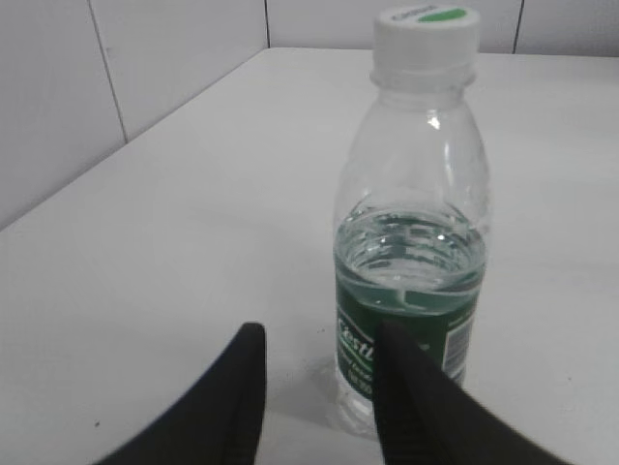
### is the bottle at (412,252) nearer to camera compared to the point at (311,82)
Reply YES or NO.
YES

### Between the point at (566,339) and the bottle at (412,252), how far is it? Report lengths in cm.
about 14.5 cm

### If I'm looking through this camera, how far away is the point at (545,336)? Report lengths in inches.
about 10.6 in

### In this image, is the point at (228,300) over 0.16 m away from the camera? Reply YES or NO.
YES

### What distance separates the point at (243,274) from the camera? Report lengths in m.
about 0.328 m

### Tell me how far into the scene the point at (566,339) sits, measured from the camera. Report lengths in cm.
about 26.6 cm

